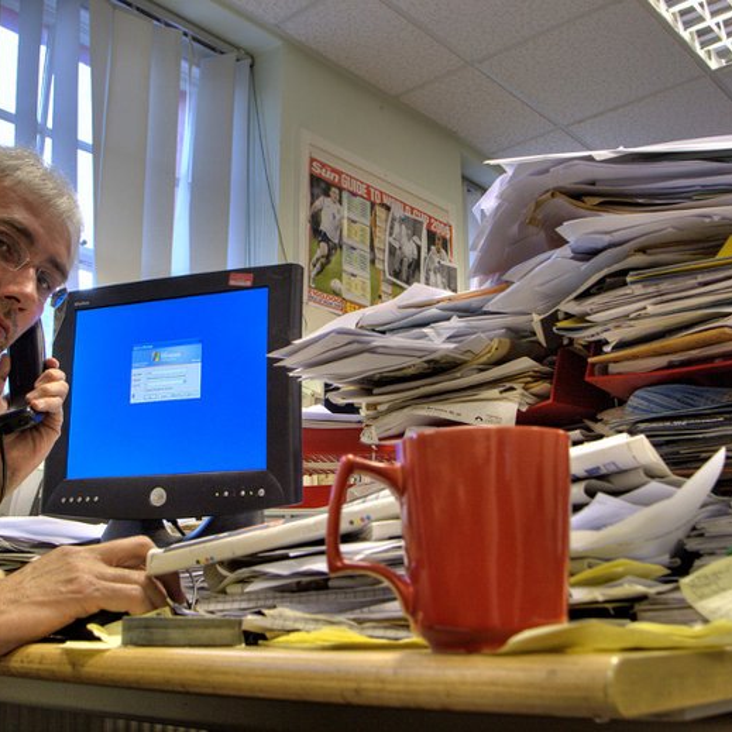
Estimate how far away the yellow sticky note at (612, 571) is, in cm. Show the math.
Edge pixels: (568, 580), (669, 570)
Physical size ≈ 5.9 cm
Size in pixels = √((669 - 568)² + (580 - 570)²) = 101 px
Focal length ≈ 890 px
Distance = focal length · physical size / size in pixels = 890 · 5.9 / 101 = 52.0 cm
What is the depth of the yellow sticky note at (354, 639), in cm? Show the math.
Edge pixels: (262, 641), (424, 642)
Physical size ≈ 9.7 cm
Size in pixels = √((424 - 262)² + (642 - 641)²) = 162 px
Distance = focal length · physical size / size in pixels = 890 · 9.7 / 162 = 53.3 cm
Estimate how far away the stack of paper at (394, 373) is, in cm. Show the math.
Edge pixels: (270, 357), (538, 318)
Physical size ≈ 29.1 cm
Size in pixels = √((538 - 270)² + (357 - 318)²) = 271 px
Distance = focal length · physical size / size in pixels = 890 · 29.1 / 271 = 95.6 cm
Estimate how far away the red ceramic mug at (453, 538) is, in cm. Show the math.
Edge pixels: (325, 538), (569, 538)
Physical size ≈ 12.3 cm
Size in pixels = 569 - 325 = 244 px
Distance = focal length · physical size / size in pixels = 890 · 12.3 / 244 = 44.9 cm
